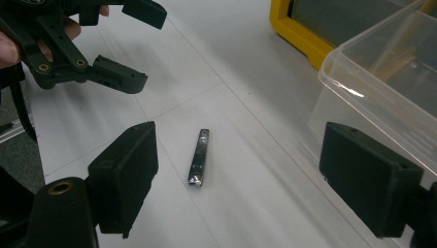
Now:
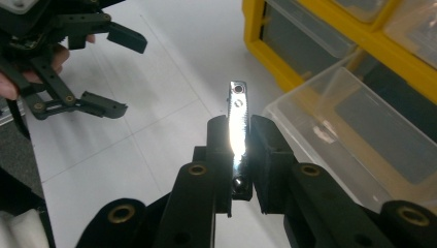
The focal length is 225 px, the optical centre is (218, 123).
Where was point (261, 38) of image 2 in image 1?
[289, 16]
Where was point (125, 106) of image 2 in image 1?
[145, 76]
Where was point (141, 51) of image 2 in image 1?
[160, 26]
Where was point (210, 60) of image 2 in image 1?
[233, 43]
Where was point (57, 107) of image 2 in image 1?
[65, 73]
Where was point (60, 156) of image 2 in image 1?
[67, 146]
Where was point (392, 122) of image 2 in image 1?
out of view
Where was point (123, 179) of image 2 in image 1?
hidden
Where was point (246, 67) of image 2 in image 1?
[273, 49]
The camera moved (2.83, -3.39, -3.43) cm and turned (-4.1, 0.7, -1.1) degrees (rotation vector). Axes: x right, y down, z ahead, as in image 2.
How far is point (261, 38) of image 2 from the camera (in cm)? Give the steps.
Same point in image 1: (289, 16)
Lens distortion: small
Without the rotation = (289, 16) rotated by (4.1, -0.7, 1.1) degrees = (291, -3)
Shift in y = -3 - 38 = -41 px
Pixels from centre = -3 - 123 = -126 px
Depth = (focal length * move down - pixels from centre * move ahead) / shift = (225 * (-3.39) - (-126) * (-3.43)) / (-41) = (-762.75 - 432.18) / (-41) = -1194.93 / (-41) = 29.1 cm
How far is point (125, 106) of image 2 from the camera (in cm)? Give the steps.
Same point in image 1: (145, 76)
Lens distortion: small
Without the rotation = (145, 76) rotated by (4.1, -0.7, 1.1) degrees = (142, 57)
Shift in y = 57 - 106 = -49 px
Pixels from centre = 57 - 123 = -66 px
Depth = (focal length * move down - pixels from centre * move ahead) / shift = (225 * (-3.39) - (-66) * (-3.43)) / (-49) = (-762.75 - 226.38) / (-49) = -989.13 / (-49) = 20.2 cm
